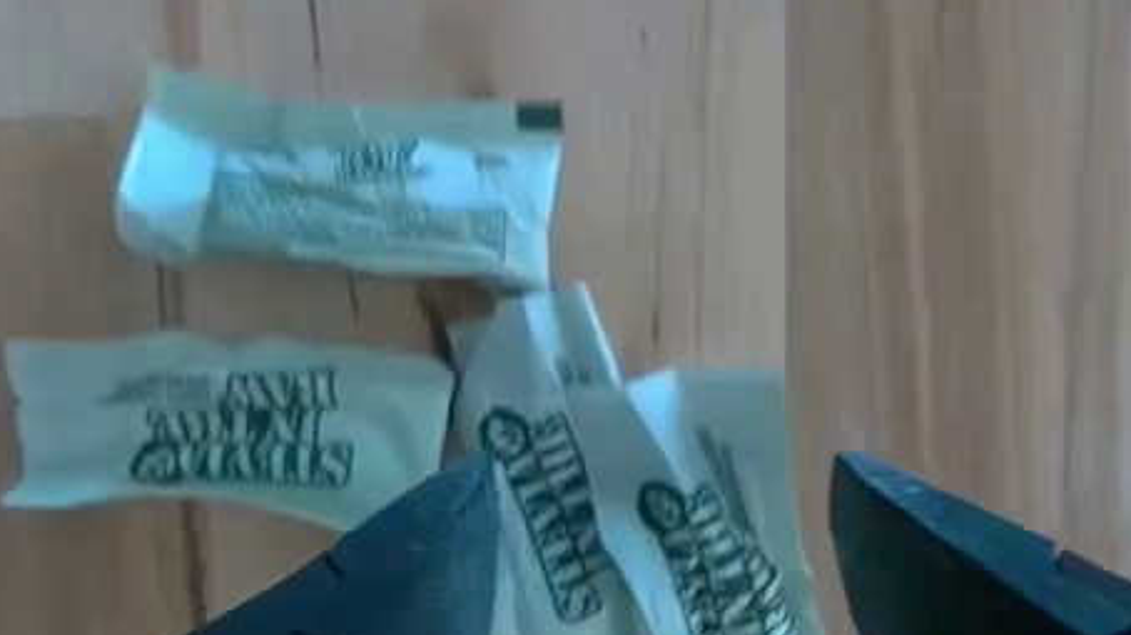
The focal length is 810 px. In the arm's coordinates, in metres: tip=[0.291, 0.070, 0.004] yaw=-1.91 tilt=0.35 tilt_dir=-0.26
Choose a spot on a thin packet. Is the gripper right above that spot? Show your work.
Thin packet: at (282, 427)
Going straight down, the gripper lands at: (670, 468)
Gap right in the picture ≈ -0.057 m
Gap up in the picture ≈ 0.006 m
Picture right, in the arm's axes = (cos(yaw), sin(yaw)) = (cos(-1.91), sin(-1.91)) = (-0.333, -0.943)
Picture up, in the arm's axes = (-sin(yaw), cos(yaw)) = (0.943, -0.333)
Move = gap right × picture right + gap up × picture up = -0.057 × (-0.333, -0.943) + 0.006 × (0.943, -0.333) = (0.025, 0.052) m
Goal = tip + move = (0.291, 0.070) + (0.025, 0.052) = (0.316, 0.122) m
Distance to move = √(0.025² + 0.052²) = 0.058 m
Lined up (within 0.02 m)? 0.058 ≥ 0.02, so no
